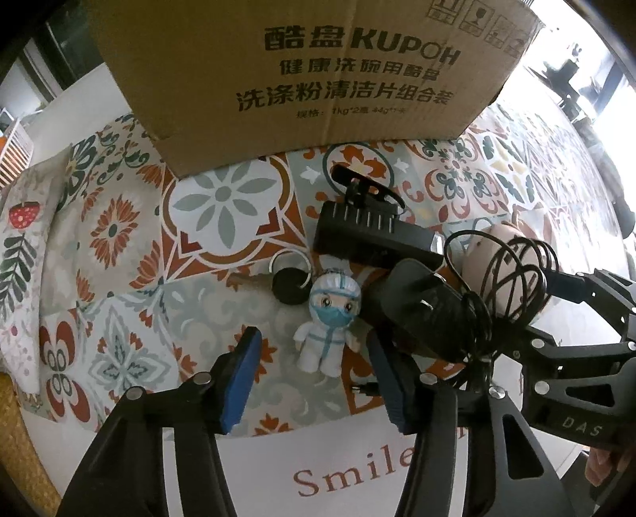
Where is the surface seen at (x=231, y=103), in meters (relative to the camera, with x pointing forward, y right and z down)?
(0.095, -0.042, -0.082)

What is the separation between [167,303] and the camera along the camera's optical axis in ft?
0.415

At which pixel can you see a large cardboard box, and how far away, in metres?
(318, 76), 0.091 metres

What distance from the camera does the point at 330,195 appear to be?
0.149 m

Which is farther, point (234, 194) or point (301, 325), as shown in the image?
point (234, 194)

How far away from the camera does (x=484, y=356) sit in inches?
3.49

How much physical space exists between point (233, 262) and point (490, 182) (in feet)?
0.728

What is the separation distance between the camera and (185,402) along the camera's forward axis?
63 millimetres

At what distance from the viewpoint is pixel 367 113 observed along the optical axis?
0.127 meters

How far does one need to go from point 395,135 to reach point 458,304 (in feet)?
0.428

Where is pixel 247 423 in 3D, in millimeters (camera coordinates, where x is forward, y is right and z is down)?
(116, -39, 88)

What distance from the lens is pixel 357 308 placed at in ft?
0.377

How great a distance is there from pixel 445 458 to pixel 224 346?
0.118m

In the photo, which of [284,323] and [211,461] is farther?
[284,323]

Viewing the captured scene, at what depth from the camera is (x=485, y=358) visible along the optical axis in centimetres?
8.8

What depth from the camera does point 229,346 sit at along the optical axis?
12.5 centimetres

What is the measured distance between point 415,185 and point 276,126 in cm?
10.4

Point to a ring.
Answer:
(289, 280)

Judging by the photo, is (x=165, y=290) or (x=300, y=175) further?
(x=300, y=175)
